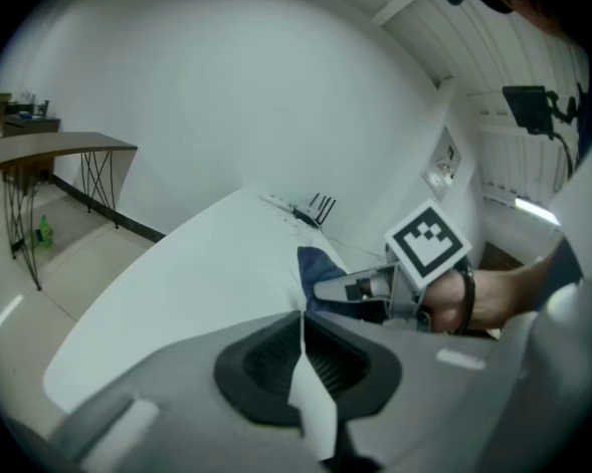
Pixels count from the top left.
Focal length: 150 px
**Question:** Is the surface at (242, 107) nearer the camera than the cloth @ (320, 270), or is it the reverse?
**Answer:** the cloth @ (320, 270)

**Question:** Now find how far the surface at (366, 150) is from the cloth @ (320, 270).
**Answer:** 1.194 m

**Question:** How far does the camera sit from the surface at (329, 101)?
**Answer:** 0.850 m

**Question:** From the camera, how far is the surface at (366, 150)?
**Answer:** 1.024 m

